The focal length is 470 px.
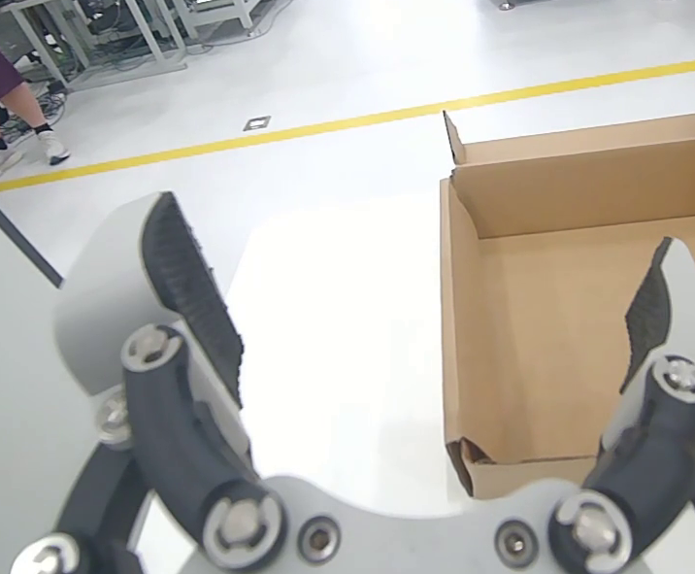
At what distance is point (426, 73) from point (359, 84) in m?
0.358

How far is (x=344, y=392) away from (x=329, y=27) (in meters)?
3.258

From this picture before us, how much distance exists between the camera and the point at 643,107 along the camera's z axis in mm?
1591

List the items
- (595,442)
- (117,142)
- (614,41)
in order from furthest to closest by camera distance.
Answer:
(117,142) → (614,41) → (595,442)

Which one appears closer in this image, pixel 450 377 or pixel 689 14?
pixel 450 377

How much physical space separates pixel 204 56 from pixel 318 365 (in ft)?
11.440

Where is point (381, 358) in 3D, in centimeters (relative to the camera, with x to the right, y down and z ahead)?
(2.5, 5.1, 34.6)

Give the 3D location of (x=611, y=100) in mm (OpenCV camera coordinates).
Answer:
(1064, -746, 1665)

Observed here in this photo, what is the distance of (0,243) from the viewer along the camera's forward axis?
0.510 meters

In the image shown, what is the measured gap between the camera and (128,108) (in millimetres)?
2910

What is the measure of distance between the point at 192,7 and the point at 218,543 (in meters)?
4.107

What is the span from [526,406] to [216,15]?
12.672 feet

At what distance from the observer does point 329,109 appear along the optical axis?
2.223m

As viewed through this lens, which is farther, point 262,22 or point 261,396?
point 262,22

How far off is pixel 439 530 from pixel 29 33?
426.0cm

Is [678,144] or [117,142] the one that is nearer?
[678,144]

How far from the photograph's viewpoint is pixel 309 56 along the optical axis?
9.009 feet

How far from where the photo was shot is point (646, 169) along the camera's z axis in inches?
12.71

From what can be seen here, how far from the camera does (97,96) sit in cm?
317.9

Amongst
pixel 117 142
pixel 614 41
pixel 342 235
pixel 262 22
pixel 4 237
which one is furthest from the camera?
pixel 262 22

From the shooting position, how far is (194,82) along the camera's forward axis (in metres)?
2.949

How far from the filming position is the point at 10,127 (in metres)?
3.185

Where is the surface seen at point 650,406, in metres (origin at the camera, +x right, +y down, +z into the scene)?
(0.051, 0.021, 0.074)
